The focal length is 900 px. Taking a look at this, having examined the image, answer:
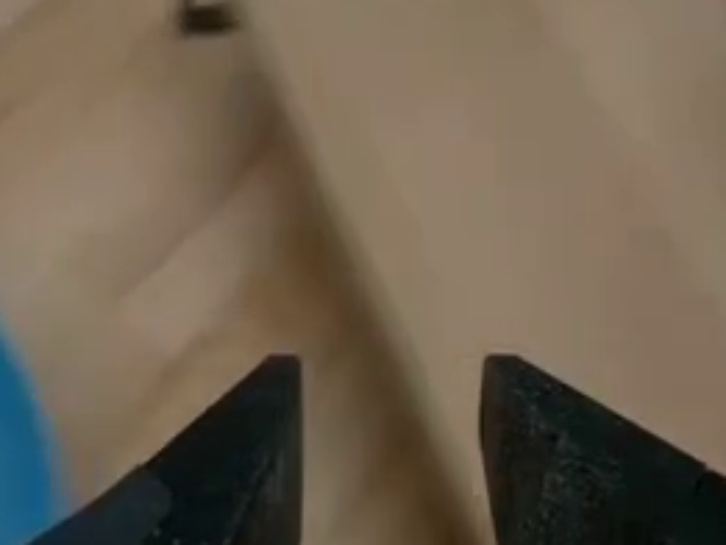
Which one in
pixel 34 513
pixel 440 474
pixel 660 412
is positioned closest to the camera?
pixel 34 513

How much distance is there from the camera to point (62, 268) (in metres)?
0.24

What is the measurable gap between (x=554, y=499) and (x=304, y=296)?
18.3 centimetres

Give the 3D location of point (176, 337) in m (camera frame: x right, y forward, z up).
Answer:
(-0.051, 0.244, -0.018)

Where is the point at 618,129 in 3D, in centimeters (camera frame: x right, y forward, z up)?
(9.1, 32.6, 5.2)

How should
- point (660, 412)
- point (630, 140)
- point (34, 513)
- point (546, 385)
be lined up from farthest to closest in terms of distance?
1. point (630, 140)
2. point (660, 412)
3. point (34, 513)
4. point (546, 385)

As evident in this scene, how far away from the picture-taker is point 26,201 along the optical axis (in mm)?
245

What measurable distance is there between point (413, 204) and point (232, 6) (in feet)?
0.30

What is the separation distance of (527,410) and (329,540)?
158 mm

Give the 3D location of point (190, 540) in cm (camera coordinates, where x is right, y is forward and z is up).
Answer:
(-1.2, 6.3, -1.9)

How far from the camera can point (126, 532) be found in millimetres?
63

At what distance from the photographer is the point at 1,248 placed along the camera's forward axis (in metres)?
0.24

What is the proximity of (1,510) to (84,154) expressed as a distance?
10.2cm

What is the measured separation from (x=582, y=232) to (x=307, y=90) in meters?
0.10

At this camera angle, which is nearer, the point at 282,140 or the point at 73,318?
the point at 73,318

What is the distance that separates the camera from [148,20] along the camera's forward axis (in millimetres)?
285

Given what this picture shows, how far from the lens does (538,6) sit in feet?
1.11

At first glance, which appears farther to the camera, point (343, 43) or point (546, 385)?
point (343, 43)

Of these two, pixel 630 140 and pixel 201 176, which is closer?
pixel 201 176

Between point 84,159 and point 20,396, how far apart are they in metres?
0.07

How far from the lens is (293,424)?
3.54 inches

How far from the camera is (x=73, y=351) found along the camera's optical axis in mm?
233

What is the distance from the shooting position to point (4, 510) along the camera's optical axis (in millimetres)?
211
